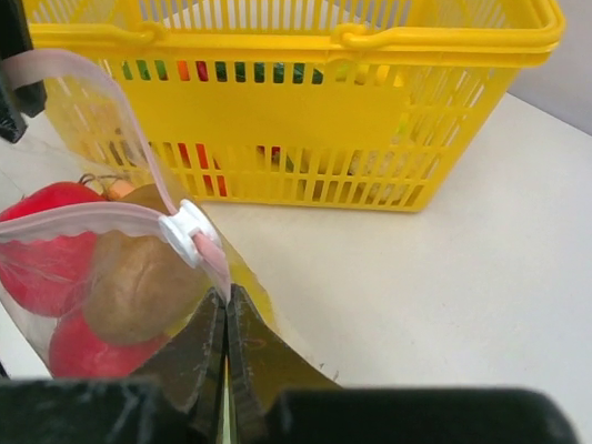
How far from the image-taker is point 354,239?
535 millimetres

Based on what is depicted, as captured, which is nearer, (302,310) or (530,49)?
(530,49)

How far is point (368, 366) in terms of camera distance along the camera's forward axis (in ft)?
1.477

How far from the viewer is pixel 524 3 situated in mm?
391

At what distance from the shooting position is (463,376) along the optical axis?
0.452 m

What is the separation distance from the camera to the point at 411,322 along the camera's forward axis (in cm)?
48.1

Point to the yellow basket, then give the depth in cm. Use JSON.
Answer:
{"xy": [282, 101], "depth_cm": 40.9}

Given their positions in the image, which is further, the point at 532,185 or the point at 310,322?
the point at 532,185

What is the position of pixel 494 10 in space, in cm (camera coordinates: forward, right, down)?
(43.8, 16.7, -18.1)

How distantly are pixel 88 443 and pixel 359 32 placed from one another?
350 millimetres

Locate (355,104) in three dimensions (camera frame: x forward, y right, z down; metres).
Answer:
(0.412, 0.047, -0.098)

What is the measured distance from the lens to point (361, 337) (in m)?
0.467

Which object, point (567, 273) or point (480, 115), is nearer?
point (480, 115)

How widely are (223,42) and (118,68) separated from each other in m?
0.096

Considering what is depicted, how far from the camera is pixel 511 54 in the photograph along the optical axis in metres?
0.357

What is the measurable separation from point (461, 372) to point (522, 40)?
0.281 meters

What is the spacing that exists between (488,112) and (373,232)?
0.174m

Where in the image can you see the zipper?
(69, 224)

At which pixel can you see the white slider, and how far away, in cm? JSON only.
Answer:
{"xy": [187, 233], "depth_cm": 11.8}

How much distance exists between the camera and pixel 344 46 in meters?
0.345
